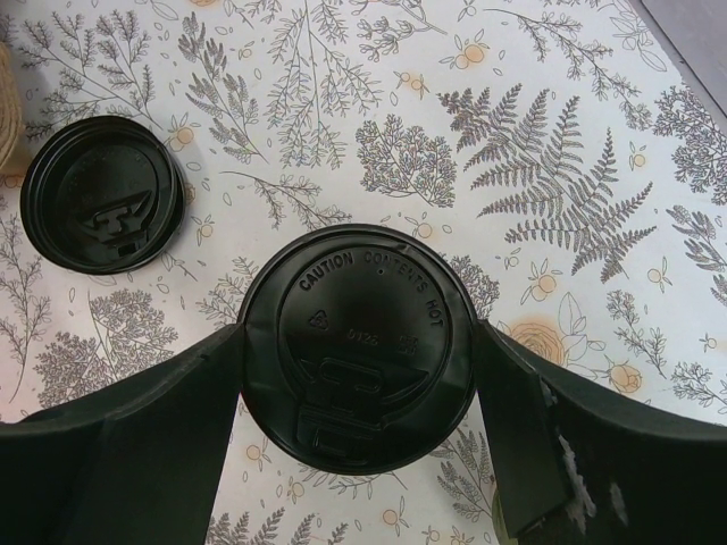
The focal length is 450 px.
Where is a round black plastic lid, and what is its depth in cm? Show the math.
Location: (357, 317)
Edges: (357, 225), (357, 474)
Apparent size = 474 - 225 = 249 px
Actual size ≈ 8.4 cm
Distance from the camera = focal length * actual size / apparent size = 450 * 8.4 / 249 = 15.2 cm
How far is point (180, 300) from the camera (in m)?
0.273
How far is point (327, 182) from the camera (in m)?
0.280
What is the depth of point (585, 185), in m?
0.279
